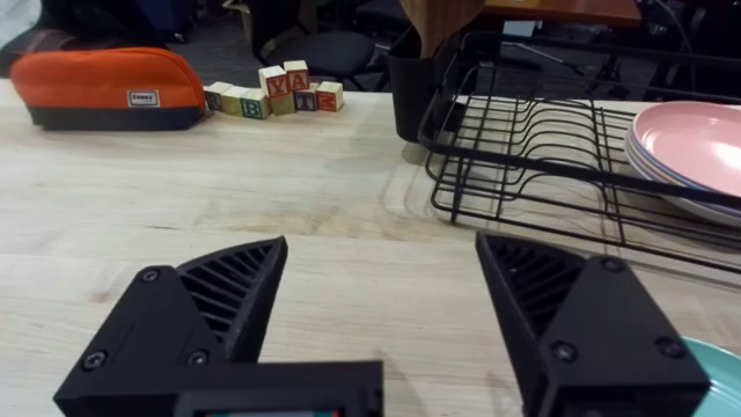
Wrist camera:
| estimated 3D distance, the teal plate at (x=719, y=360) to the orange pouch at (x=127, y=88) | 64.5 centimetres |
